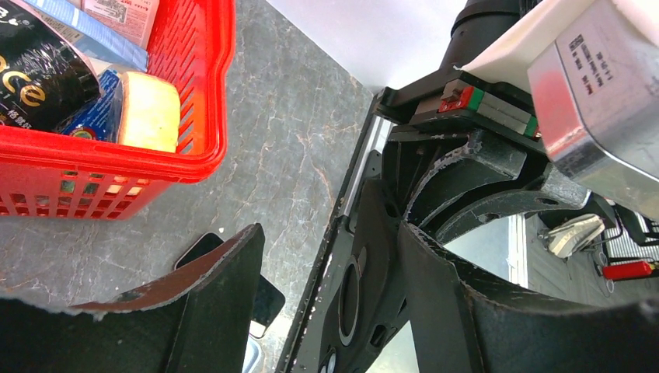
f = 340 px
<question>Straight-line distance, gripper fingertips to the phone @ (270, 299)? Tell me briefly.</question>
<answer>I estimate 348 millimeters.</answer>
